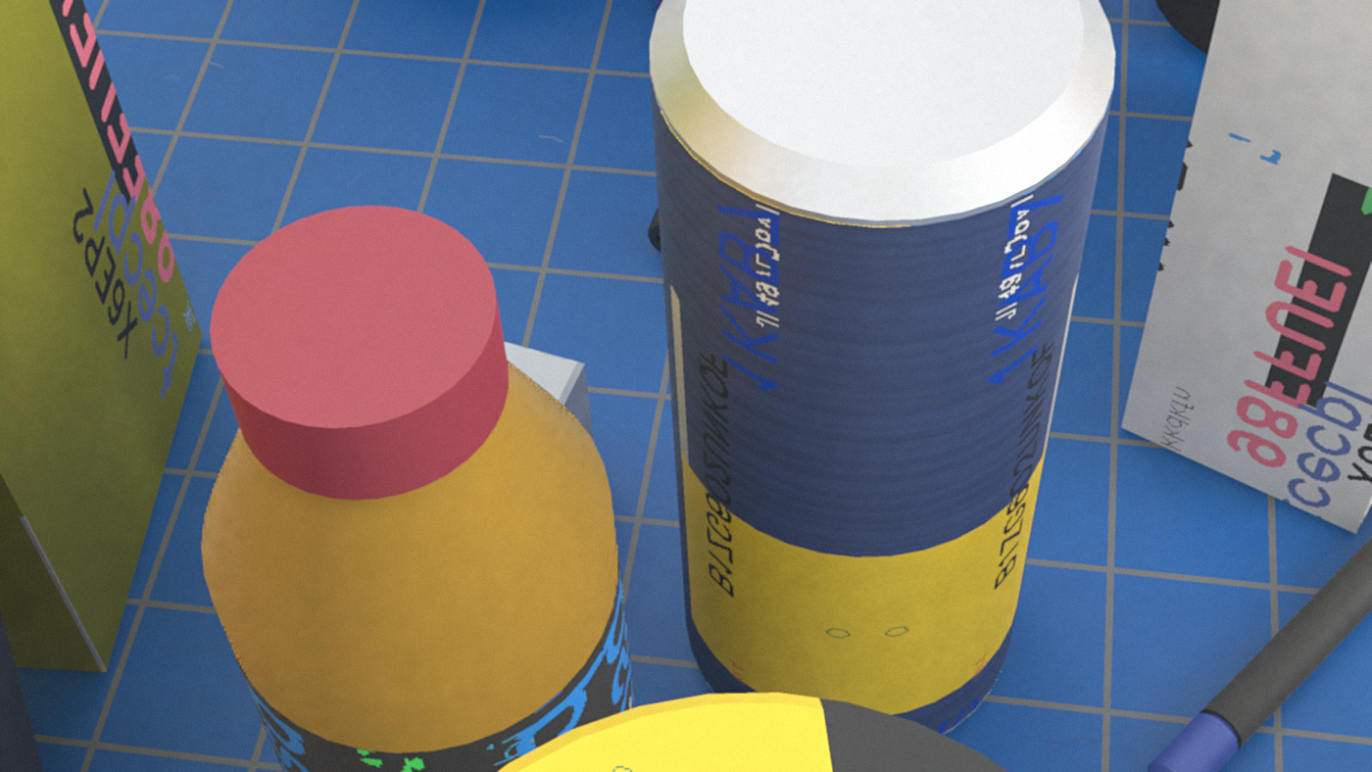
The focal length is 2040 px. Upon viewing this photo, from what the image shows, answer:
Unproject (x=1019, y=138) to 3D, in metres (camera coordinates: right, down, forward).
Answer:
(0.036, -0.027, 0.219)

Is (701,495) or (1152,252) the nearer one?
(701,495)

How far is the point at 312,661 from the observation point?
0.755ft

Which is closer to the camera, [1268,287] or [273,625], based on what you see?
[273,625]

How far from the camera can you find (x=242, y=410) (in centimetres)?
21.1

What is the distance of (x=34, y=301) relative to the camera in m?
0.299

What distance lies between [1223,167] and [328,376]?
0.495ft

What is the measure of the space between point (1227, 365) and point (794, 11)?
0.131 meters

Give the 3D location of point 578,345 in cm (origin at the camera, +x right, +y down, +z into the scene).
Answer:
(-2.0, -0.7, 37.5)

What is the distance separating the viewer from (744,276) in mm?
234

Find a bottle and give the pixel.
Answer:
[404,510]

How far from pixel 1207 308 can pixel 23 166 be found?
7.15 inches

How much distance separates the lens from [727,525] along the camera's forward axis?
0.280 meters

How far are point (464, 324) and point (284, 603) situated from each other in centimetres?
4.1

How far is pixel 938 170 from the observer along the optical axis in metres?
0.217

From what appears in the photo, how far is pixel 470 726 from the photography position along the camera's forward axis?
0.239 m

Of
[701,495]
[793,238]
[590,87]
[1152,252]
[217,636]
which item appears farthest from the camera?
[590,87]

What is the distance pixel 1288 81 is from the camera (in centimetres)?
28.3
